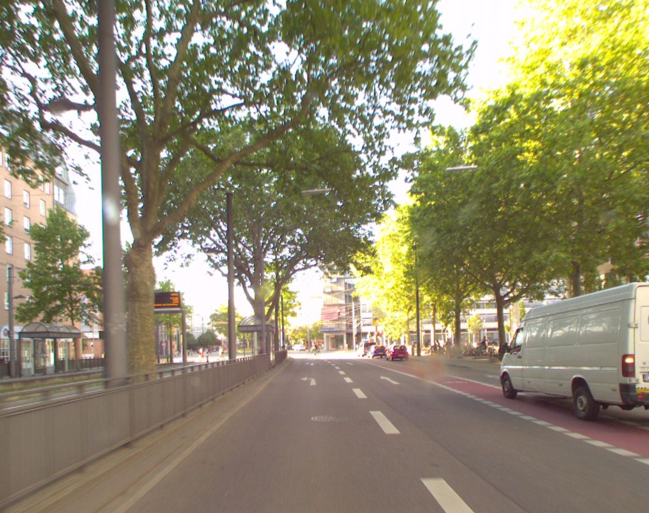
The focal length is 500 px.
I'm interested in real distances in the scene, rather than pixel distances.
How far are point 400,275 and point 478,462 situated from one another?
2012 inches

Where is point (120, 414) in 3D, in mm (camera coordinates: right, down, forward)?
(-2590, 1957, 6038)

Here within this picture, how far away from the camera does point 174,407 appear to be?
333 inches

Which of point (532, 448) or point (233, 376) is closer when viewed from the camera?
point (532, 448)

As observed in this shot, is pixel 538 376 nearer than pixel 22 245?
Yes

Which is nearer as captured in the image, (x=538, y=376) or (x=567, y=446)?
(x=567, y=446)

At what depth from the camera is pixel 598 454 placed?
679 centimetres

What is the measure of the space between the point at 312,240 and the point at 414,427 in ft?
90.1

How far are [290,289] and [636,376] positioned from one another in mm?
51248

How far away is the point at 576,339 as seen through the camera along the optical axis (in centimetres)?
1047

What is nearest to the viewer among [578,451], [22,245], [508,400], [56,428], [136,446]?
[56,428]

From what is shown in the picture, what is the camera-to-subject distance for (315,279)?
160 ft

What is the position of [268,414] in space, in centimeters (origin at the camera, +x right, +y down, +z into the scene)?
(-126, 345, 1070)

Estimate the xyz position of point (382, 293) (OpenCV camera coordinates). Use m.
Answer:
(6.52, 4.38, 58.18)

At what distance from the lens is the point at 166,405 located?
8013 millimetres

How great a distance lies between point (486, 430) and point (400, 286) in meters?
51.9

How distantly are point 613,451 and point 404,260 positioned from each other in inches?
1896

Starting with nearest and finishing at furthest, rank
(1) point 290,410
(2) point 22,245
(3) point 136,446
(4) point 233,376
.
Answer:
(3) point 136,446
(1) point 290,410
(4) point 233,376
(2) point 22,245

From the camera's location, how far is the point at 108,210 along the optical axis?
706cm

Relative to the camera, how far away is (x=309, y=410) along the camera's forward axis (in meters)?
11.5

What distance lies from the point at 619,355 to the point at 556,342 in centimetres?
245

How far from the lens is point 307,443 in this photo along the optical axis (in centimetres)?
740

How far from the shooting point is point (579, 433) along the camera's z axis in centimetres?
842
